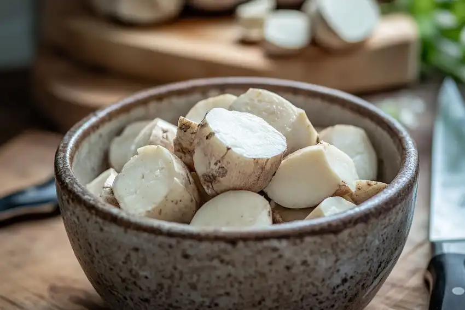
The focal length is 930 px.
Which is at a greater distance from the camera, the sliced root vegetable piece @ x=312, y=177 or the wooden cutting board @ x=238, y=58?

the wooden cutting board

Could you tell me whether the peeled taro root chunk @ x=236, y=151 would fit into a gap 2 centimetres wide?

no

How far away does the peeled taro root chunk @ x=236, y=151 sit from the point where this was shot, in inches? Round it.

15 inches

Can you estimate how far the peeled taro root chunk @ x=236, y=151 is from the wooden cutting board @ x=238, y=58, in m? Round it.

0.28 metres

